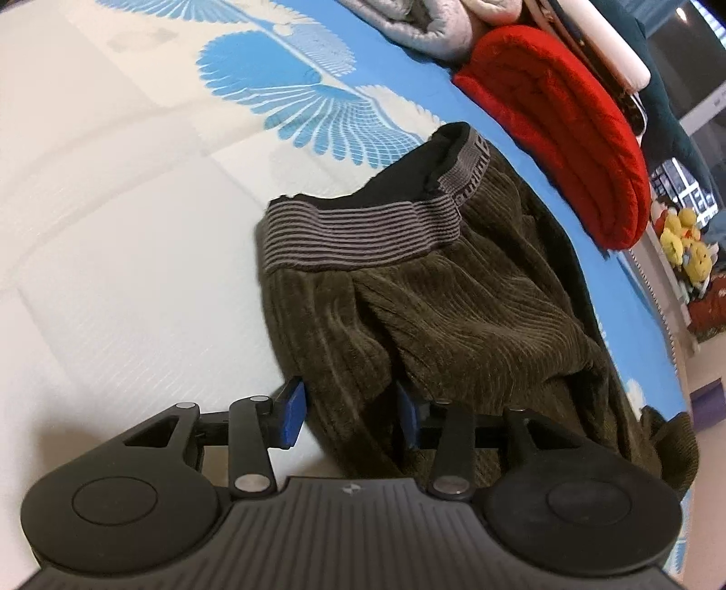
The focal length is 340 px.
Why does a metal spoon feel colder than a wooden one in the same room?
Metal conducts heat away from your hand faster than wood does.
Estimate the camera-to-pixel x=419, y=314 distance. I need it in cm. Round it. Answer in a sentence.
Looking through the camera, pixel x=419, y=314 is about 18 centimetres away.
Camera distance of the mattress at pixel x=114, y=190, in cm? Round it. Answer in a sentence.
Seen from the camera, the mattress at pixel x=114, y=190 lies at a depth of 15 centimetres.
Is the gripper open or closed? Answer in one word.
Open
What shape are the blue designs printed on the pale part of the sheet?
The blue designs are shaped like spread-out fans or petals.
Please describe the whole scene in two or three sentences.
A black gripper with blue pads is reaching toward a dark brown ribbed garment with a striped waistband, lying on a white and blue patterned sheet. Behind it are a folded red blanket and other folded fabrics. Some yellow soft toys can be seen off to the right.
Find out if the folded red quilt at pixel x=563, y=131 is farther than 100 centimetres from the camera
no
